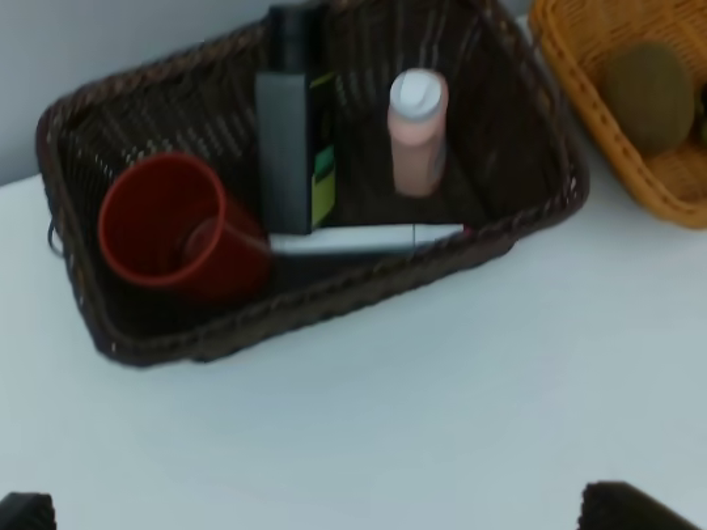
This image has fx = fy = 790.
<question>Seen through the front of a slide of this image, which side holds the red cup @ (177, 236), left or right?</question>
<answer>left</answer>
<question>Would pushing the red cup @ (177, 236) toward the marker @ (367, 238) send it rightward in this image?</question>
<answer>yes</answer>
